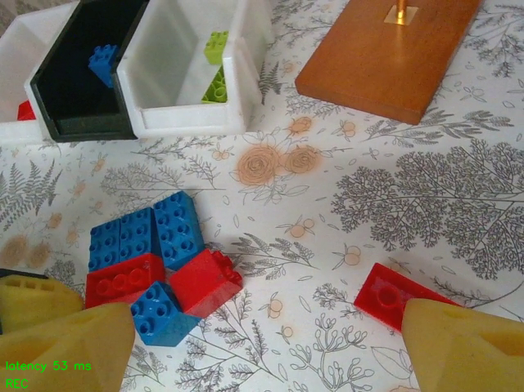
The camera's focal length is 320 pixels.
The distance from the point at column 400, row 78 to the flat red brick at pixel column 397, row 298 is 0.18 m.
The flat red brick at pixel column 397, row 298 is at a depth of 0.20 m.
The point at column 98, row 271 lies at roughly 0.27 m from the camera.
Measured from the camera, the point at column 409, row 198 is 0.24 m away.
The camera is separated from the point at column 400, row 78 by 0.27 m.
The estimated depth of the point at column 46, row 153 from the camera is 0.41 m.
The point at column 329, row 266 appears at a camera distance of 0.24 m.
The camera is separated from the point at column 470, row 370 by 0.06 m.
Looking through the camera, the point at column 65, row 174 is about 0.38 m away.
